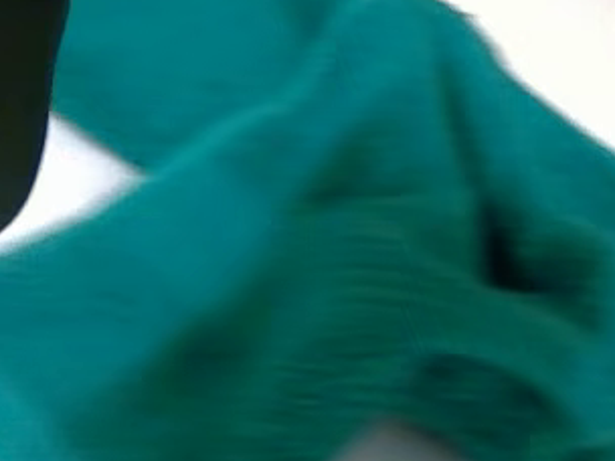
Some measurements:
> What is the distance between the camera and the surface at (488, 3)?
about 43 cm
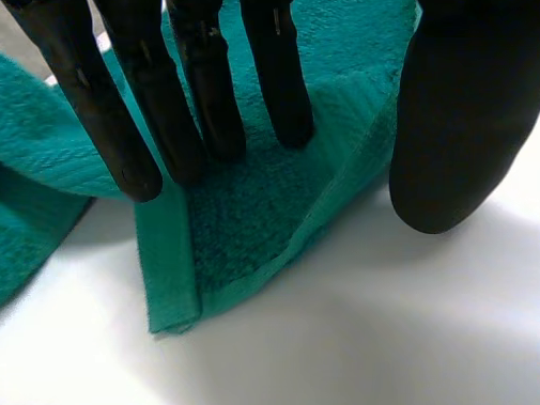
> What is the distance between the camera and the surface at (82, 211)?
about 20 cm
